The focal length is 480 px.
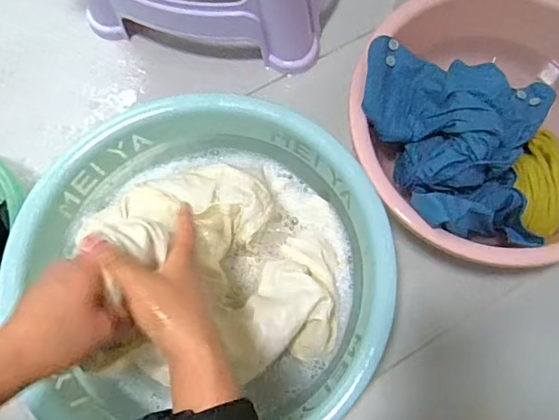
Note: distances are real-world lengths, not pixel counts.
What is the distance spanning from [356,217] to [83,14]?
49.8cm

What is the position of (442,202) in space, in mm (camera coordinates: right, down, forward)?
(162, -8, 463)

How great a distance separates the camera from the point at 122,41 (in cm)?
70.3

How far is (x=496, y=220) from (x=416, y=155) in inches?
4.57

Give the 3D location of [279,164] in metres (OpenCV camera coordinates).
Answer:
(0.001, -0.054, 0.586)

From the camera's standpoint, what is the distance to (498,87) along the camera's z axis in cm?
51.8

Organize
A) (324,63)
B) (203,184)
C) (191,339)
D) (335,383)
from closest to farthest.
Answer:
(191,339) → (335,383) → (203,184) → (324,63)

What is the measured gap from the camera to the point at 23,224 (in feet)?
1.696

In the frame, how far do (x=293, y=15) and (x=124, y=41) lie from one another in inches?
9.72

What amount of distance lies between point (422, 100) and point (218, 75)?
30.0 cm

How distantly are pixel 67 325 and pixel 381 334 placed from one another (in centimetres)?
26.9

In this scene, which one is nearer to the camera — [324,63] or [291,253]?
[291,253]

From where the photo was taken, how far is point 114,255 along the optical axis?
36.9 cm

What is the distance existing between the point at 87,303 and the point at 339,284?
27.0 cm

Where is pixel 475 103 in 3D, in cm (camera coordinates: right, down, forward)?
(21.2, -11.6, 50.4)

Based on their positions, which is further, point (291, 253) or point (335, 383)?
point (291, 253)

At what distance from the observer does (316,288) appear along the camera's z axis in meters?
0.493

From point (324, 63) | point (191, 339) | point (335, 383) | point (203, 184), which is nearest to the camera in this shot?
point (191, 339)

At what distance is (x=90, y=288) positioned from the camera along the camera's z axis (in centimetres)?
36.5

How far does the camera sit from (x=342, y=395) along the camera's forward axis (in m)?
0.449

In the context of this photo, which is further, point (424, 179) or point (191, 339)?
point (424, 179)

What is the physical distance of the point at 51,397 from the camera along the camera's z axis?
45.8cm

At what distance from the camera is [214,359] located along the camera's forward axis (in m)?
0.338
